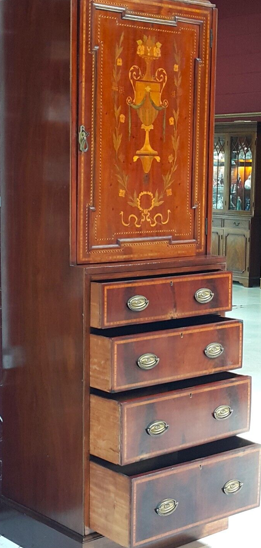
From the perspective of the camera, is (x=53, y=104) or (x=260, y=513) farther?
(x=260, y=513)

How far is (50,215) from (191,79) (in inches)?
27.4

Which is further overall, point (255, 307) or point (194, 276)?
point (255, 307)

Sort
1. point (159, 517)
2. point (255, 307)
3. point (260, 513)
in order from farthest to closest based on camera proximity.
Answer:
point (255, 307)
point (260, 513)
point (159, 517)

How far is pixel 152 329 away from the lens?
9.04 feet

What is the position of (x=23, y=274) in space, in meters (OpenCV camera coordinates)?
(-0.37, 0.00, 2.72)

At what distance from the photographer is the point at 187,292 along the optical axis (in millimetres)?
2619

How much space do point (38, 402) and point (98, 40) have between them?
122cm

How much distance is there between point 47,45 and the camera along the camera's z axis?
2510 millimetres

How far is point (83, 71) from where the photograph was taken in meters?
2.43

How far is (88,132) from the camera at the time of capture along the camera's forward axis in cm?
247

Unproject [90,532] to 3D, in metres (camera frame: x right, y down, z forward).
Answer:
(-0.13, 0.85, 2.55)

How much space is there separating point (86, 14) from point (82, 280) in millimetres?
819

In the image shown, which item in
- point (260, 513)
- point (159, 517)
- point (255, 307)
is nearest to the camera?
point (159, 517)

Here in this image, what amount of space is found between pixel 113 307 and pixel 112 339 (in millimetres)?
110

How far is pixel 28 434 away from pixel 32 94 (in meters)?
1.18

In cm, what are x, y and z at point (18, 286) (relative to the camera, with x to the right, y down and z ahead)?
(-40, 4, 275)

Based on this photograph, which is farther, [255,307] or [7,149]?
[255,307]

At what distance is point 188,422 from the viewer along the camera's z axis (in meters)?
2.59

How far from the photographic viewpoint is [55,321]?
2580mm

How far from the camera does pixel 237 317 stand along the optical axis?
23.4ft

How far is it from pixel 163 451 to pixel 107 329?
0.46 m

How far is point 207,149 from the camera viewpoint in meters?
2.82
